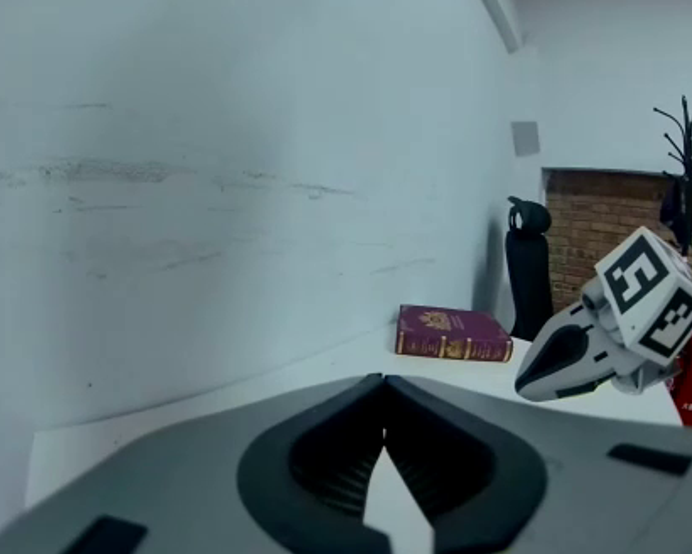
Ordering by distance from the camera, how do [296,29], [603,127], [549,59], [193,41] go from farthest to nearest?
1. [549,59]
2. [603,127]
3. [296,29]
4. [193,41]

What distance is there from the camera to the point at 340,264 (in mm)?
469

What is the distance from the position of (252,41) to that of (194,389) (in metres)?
0.49

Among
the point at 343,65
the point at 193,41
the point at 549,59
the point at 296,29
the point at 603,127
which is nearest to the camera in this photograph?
the point at 193,41

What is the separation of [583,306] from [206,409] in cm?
46.5

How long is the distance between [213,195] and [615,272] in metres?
0.43

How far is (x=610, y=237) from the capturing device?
107.3 centimetres

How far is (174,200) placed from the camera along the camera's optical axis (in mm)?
271

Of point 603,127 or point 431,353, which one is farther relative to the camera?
point 603,127

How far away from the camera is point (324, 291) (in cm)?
45.7

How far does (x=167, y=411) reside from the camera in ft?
0.95

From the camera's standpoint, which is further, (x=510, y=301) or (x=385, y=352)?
(x=510, y=301)

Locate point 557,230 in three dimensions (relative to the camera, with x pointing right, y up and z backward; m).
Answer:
(1.378, 0.281, -1.309)

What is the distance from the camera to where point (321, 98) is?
36.2cm

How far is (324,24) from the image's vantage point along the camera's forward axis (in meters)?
0.32

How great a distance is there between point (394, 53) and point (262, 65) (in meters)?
0.34

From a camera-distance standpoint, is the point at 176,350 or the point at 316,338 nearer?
the point at 176,350

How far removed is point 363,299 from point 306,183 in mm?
264

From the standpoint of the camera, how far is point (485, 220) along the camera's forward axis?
98.4 centimetres

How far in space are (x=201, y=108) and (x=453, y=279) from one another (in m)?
0.83

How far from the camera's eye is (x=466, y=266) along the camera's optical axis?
0.91m

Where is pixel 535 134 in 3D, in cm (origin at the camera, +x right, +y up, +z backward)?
(107.9, 81.5, -108.2)

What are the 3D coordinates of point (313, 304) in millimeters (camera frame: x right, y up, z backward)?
(-57, -48, -446)
